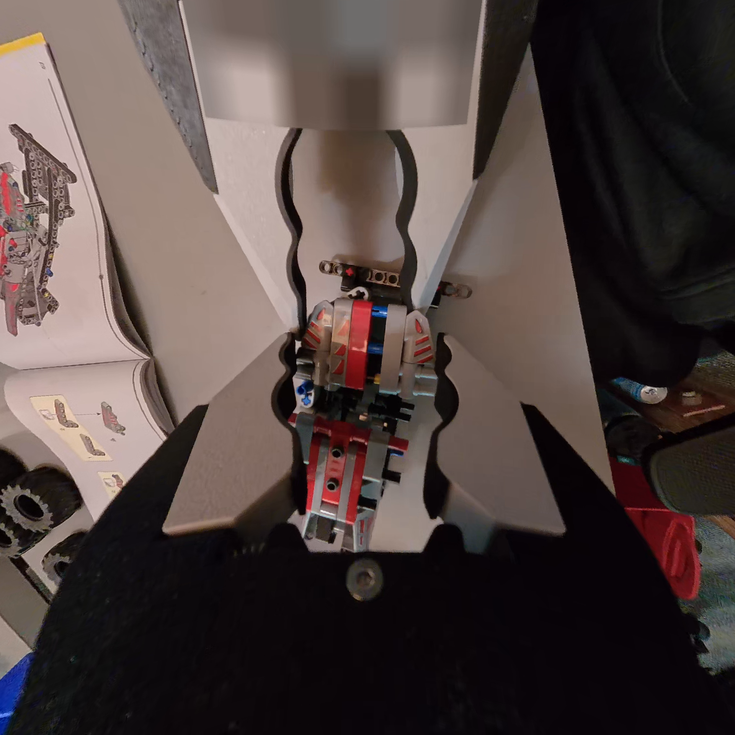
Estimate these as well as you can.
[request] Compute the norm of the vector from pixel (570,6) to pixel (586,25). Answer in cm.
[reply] 1.2 cm
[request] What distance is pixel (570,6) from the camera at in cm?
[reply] 15.8 cm
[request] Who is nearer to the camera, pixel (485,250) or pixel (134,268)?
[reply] pixel (485,250)
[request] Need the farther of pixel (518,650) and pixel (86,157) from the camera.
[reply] pixel (86,157)
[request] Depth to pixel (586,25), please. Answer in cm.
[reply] 15.9 cm
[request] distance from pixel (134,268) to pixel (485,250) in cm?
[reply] 23.3 cm
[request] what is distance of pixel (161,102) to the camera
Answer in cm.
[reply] 17.8 cm
